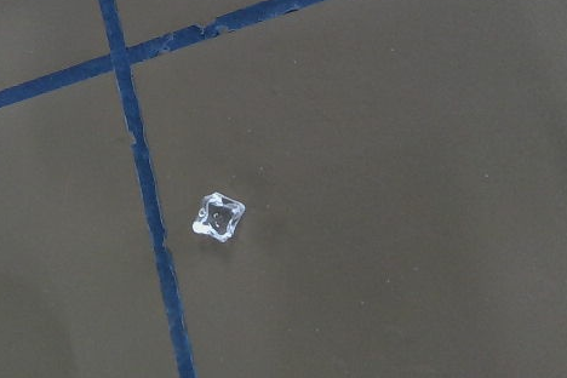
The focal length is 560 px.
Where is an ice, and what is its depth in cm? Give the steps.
Pixel: (219, 215)
Opposite edges: (200, 209), (237, 224)
Size in pixels = √((237 - 200)² + (224 - 209)²) = 40 px
Actual size ≈ 2.0 cm
Distance = focal length × actual size / size in pixels = 560 × 2.0 / 40 = 28.0 cm
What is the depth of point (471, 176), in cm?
25.5
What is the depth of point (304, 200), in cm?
27.7
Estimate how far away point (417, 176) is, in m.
0.262
